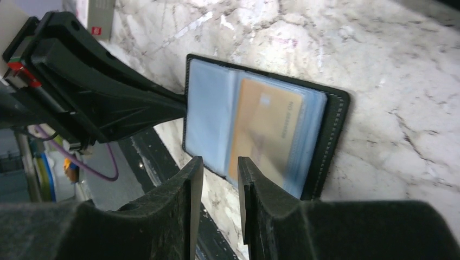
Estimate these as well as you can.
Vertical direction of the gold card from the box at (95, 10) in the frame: down
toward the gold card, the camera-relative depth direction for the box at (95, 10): closer
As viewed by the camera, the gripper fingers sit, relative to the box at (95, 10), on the right.
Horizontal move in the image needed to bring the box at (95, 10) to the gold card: right.
